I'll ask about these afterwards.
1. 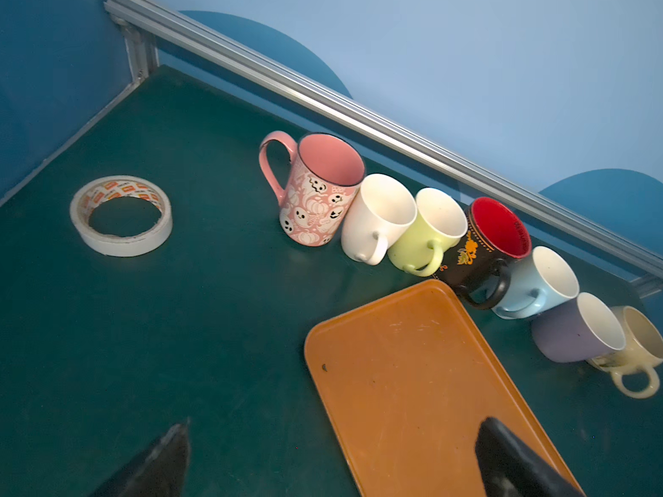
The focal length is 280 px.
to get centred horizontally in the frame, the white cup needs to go left.
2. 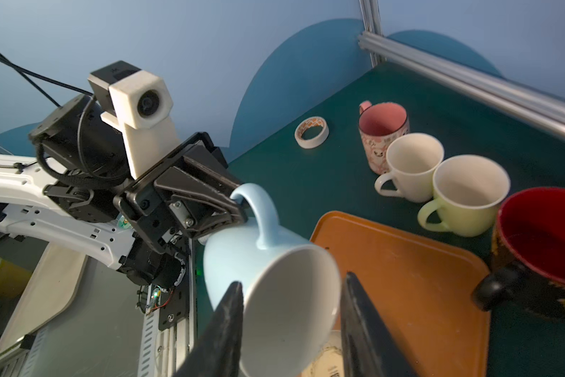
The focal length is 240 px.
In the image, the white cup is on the right.
